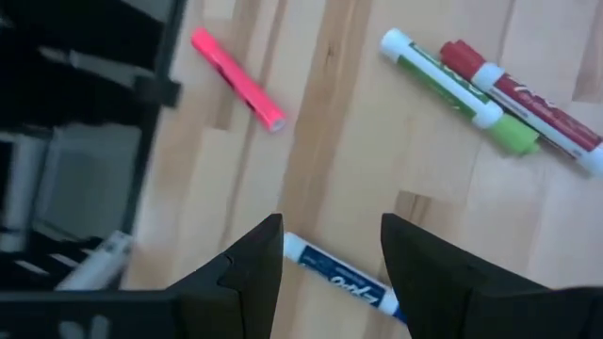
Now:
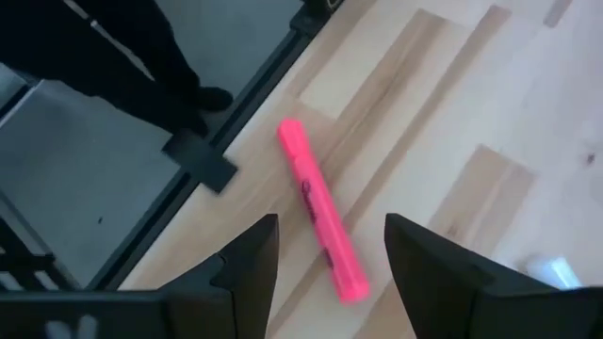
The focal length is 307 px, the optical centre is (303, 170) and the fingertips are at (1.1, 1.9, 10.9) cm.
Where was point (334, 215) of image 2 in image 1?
[246, 78]
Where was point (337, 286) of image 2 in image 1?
[264, 124]
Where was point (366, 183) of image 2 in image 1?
[264, 50]
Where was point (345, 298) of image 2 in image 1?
[271, 131]
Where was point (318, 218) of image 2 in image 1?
[236, 84]
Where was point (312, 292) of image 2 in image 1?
[253, 135]
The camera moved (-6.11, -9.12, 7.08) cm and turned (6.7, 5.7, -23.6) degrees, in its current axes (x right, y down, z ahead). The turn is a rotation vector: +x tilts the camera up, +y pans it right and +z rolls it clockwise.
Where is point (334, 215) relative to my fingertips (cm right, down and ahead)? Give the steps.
Match in image 1: (246, 78)
Lens distortion: small
Without the rotation = (246, 78) rotated by (-6.7, -5.7, 23.6) degrees = (251, 93)
Shift in y = 93 - 215 = -122 px
Pixels from centre = 93 - 170 = -77 px
Depth = (focal length × move down - pixels from centre × move ahead) / shift = (307 × (-9.12) - (-77) × 7.08) / (-122) = (-2799.84 - (-545.16)) / (-122) = -2254.68 / (-122) = 18.5 cm
Right of the camera = (x - centre x) × depth / focal length = (334 - 303) × 18.5 / 307 = 1.9 cm
Down from the camera = (y - centre y) × depth / focal length = (215 - 170) × 18.5 / 307 = 2.7 cm
Offset = (right, down, depth) - fingertips = (1.9, 2.7, 18.5) - (1.1, 1.9, 10.9) = (0.8, 0.8, 7.6) cm
If I closed now, would that point be between the fingertips? no
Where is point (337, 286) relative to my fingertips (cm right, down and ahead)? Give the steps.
Match in image 1: (264, 124)
Lens distortion: small
Without the rotation = (264, 124) rotated by (-6.7, -5.7, 23.6) degrees = (249, 141)
Shift in y = 141 - 286 = -145 px
Pixels from centre = 141 - 170 = -29 px
Depth = (focal length × move down - pixels from centre × move ahead) / shift = (307 × (-9.12) - (-29) × 7.08) / (-145) = (-2799.84 - (-205.32)) / (-145) = -2594.52 / (-145) = 17.9 cm
Right of the camera = (x - centre x) × depth / focal length = (337 - 303) × 17.9 / 307 = 2.0 cm
Down from the camera = (y - centre y) × depth / focal length = (286 - 170) × 17.9 / 307 = 6.8 cm
Offset = (right, down, depth) - fingertips = (2.0, 6.8, 17.9) - (1.1, 1.9, 10.9) = (0.9, 4.9, 7.0) cm
If I closed now, would that point be between the fingertips? no
